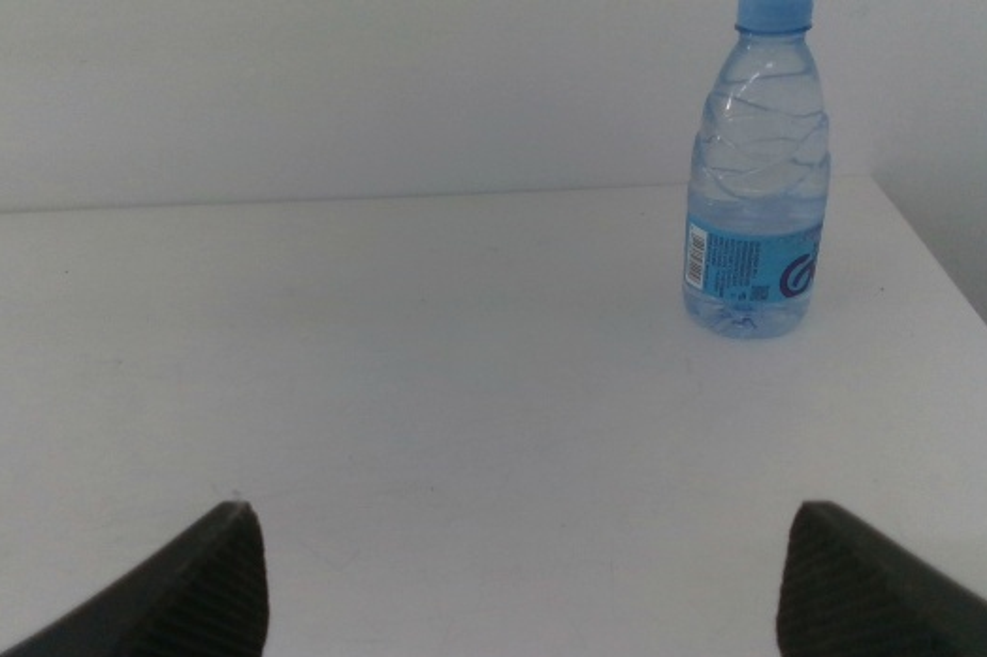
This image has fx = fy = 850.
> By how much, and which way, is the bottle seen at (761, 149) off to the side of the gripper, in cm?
About 12.3cm right, I think.
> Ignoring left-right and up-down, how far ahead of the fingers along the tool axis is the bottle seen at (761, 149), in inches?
Estimated 11.8in.
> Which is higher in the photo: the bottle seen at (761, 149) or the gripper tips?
In the photo, the bottle seen at (761, 149) appears higher than the gripper tips.
